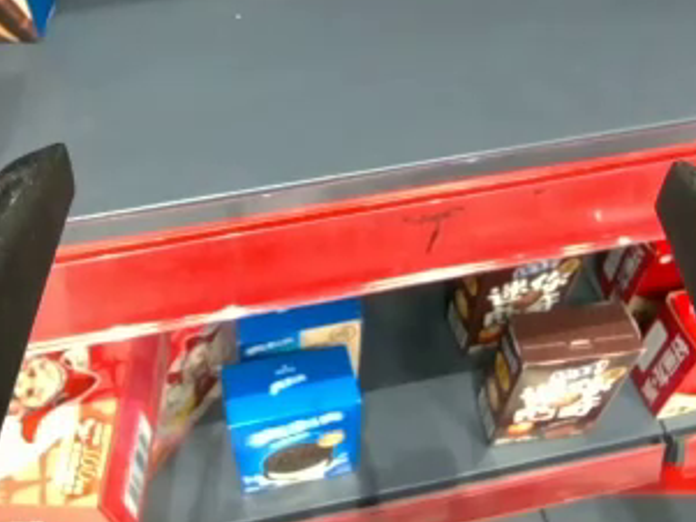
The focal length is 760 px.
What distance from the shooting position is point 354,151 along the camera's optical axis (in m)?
0.307

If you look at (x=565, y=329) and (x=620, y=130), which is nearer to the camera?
(x=620, y=130)

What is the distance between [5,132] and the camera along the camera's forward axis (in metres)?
0.307

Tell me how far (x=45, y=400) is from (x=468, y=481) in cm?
36.8

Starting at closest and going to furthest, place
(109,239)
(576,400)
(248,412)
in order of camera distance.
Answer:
(109,239)
(248,412)
(576,400)

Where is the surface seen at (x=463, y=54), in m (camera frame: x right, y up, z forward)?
(0.052, 0.094, 0.342)

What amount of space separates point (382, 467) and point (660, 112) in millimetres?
416

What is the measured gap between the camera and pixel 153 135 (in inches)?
12.17

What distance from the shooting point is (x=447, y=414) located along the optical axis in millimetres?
678

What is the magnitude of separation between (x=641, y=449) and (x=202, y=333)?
396 mm

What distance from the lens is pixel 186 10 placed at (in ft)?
1.160

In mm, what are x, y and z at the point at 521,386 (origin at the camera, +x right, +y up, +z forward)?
(131, -95, 588)

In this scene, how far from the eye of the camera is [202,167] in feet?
0.980

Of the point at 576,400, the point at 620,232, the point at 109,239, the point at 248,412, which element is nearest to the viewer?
the point at 109,239

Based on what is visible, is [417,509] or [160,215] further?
[417,509]

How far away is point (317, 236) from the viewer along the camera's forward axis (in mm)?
294

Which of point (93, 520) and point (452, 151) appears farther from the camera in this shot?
point (93, 520)

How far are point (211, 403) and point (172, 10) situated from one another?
1.299ft

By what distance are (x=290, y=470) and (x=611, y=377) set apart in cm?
26.1

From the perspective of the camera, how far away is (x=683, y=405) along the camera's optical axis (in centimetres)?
68.6

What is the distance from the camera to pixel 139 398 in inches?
18.19

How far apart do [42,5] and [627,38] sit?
0.272m

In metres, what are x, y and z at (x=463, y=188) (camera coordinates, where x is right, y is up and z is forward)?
(0.046, 0.029, 0.303)
